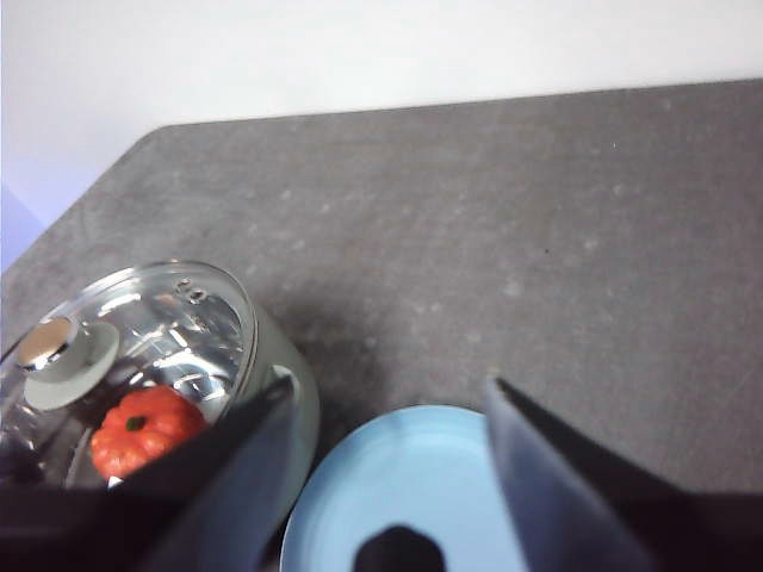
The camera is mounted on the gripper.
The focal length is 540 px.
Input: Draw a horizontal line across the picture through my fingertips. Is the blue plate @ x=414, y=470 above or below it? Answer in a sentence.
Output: The blue plate @ x=414, y=470 appears below the fingertips in the picture.
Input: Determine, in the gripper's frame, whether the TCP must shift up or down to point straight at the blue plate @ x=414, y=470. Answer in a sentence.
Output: Shift down.
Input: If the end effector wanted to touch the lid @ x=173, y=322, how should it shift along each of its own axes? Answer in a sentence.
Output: It's 7.4in left, 5.0in down and 12.2in forward.
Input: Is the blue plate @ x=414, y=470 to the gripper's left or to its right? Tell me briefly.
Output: From what I can see, right.
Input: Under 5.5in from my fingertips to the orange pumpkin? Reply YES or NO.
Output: NO
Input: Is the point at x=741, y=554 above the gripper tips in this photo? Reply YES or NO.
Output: NO.
